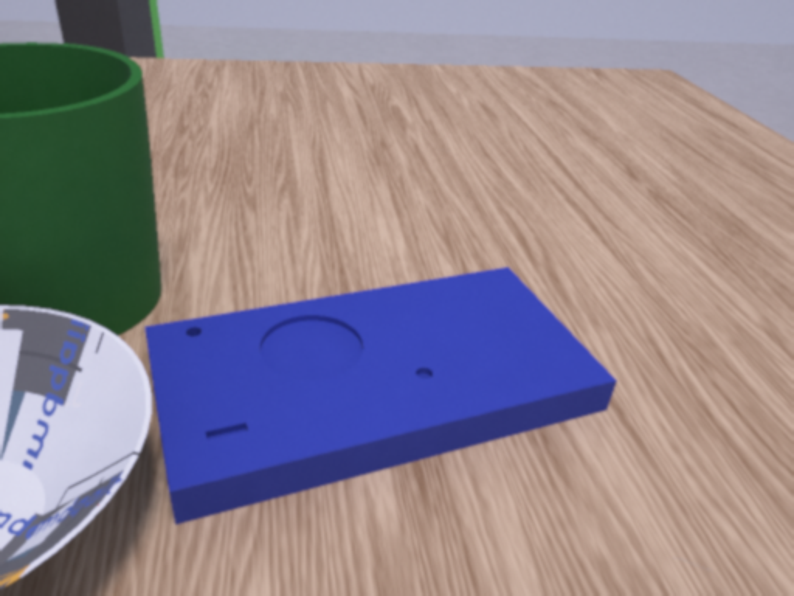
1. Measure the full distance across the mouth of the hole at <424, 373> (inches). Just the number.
0.3
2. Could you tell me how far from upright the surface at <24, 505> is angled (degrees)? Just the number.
90
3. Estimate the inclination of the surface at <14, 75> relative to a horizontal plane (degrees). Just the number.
88
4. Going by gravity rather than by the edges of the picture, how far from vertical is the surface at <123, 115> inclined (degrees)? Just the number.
2
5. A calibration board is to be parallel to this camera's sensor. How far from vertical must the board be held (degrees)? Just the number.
35
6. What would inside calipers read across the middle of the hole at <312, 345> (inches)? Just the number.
1.7
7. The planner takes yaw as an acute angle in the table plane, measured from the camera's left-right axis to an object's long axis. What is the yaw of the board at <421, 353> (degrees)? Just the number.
22
